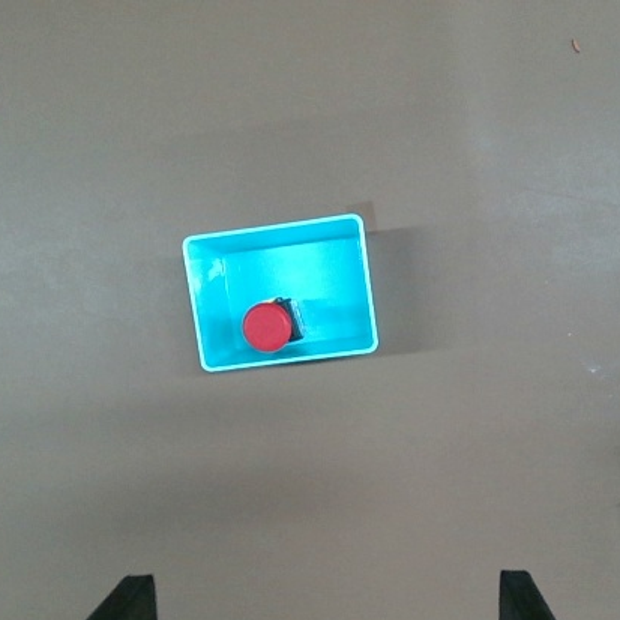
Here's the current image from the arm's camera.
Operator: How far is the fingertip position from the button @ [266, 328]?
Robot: The gap between the jaw tips and the button @ [266, 328] is about 0.315 metres.
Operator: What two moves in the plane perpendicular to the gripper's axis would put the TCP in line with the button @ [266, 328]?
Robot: The sideways and vertical offset from the gripper's axis to the button @ [266, 328] is 0.070 metres left and 0.067 metres up.
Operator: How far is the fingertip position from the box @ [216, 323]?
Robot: The gap between the jaw tips and the box @ [216, 323] is about 0.368 metres.
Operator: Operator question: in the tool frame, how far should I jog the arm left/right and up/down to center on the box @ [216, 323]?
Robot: To center the box @ [216, 323] on the tool axis, the gripper moves 0.120 metres left and 0.070 metres up.
